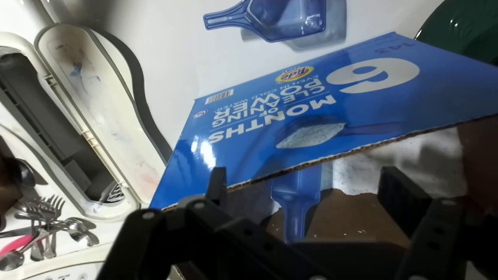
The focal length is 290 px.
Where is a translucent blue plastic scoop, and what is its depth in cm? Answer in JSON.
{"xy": [281, 20], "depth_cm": 36.7}
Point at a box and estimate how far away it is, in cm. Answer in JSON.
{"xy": [390, 90], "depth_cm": 23.3}
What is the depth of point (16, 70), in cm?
43.8
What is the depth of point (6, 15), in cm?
35.4
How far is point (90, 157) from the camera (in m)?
0.55
